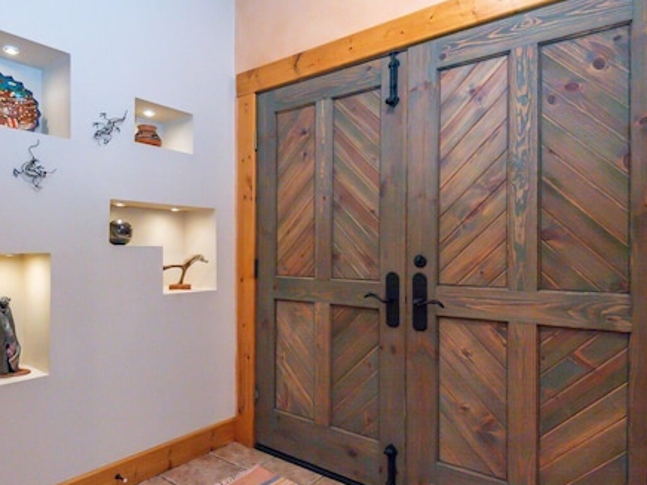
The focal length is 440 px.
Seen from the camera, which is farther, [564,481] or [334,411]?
[334,411]

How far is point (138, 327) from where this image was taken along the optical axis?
7.34ft

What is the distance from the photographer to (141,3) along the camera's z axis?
2335 mm

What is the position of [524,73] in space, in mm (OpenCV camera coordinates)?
(814, -692, 1946)

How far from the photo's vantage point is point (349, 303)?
238 centimetres

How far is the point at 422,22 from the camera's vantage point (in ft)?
7.16

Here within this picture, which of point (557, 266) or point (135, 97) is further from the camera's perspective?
point (135, 97)

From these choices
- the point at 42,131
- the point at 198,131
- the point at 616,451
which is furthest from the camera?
the point at 198,131

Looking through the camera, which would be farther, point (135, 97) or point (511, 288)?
point (135, 97)

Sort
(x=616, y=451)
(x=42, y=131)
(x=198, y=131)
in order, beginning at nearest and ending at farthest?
(x=616, y=451) < (x=42, y=131) < (x=198, y=131)

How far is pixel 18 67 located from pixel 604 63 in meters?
2.56

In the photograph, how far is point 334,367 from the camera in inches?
96.0

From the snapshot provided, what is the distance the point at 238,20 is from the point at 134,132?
1146 millimetres

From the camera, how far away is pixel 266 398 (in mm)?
2679

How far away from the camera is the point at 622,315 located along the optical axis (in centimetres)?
175

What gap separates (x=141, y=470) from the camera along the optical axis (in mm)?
2191

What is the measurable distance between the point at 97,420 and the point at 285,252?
1.36 metres

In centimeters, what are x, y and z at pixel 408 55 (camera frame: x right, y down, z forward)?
(40, -90, 223)

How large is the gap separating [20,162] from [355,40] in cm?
173

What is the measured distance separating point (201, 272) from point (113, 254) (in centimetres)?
72

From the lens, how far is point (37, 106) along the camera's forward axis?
208 cm

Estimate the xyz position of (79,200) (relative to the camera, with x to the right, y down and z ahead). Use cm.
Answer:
(-117, -20, 198)

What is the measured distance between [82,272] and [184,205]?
0.74 meters
